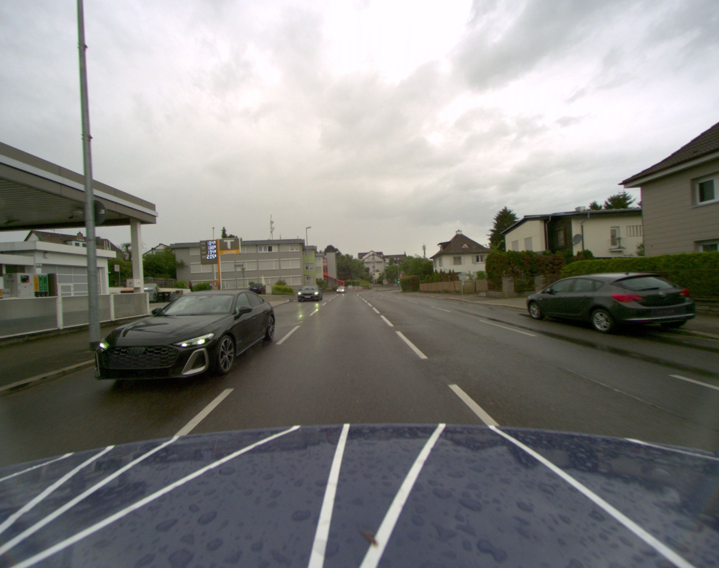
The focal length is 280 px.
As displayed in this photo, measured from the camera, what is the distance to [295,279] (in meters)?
53.2

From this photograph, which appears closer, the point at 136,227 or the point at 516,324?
the point at 516,324

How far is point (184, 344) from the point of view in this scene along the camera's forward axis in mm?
4180

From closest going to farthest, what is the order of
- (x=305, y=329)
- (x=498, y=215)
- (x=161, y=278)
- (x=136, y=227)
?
(x=305, y=329) → (x=136, y=227) → (x=161, y=278) → (x=498, y=215)

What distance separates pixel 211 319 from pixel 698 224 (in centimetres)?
2024

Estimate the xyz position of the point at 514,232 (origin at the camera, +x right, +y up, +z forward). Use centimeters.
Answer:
(1807, 604, 3416)

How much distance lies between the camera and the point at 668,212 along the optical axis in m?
14.7

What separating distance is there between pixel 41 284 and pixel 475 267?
1943 inches

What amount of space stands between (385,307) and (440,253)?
3456 centimetres

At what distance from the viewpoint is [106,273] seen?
68.6 feet

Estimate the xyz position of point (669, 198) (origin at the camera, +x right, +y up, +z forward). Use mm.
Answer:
(15173, 4208, 14650)

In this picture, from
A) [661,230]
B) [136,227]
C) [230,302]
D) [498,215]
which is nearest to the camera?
[230,302]

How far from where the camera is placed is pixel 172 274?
49.1 metres

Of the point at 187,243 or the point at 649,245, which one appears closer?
the point at 649,245

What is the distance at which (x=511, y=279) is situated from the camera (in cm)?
1827

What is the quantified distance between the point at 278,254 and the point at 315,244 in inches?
506

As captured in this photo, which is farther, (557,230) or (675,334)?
(557,230)

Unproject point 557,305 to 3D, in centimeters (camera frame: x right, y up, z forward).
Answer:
(608, -66, 906)

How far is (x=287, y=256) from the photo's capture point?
52.9 meters

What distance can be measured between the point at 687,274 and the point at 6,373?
56.1 ft

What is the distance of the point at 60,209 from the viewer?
1009 cm

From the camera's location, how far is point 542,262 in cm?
2005

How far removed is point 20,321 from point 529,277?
2429cm
